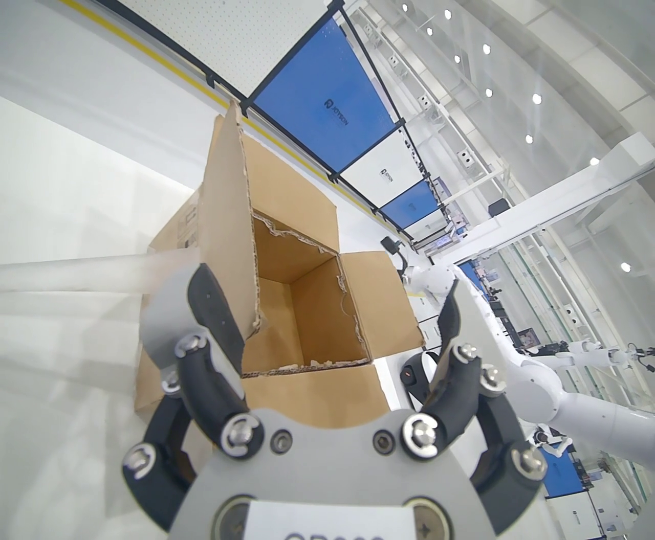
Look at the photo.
### What is the Euclidean distance between point 381,487 and point 178,17 (meters)? No need to be exact. Answer in JSON.
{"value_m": 2.4}

### If I'm looking through this camera, how far away is point 511,57 (meters)? No need to be exact. Answer in JSON.
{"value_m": 4.5}

### How much more distant from the viewpoint is point 178,17 than point 67,410 (meters)? No need to be exact. Answer in JSON.
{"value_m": 1.2}

